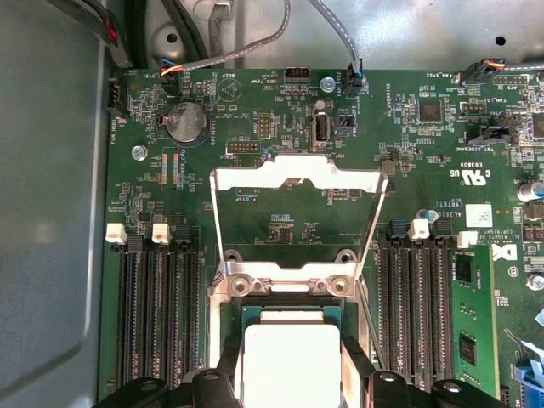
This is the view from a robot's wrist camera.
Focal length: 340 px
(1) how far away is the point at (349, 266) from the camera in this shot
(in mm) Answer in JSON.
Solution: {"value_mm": 159}
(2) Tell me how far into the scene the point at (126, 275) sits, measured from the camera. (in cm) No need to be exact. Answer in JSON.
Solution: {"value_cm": 16}
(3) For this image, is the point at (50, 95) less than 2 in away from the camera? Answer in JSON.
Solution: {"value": false}
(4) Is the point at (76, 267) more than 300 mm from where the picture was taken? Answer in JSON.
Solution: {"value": false}
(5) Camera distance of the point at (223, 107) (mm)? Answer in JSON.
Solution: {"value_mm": 170}
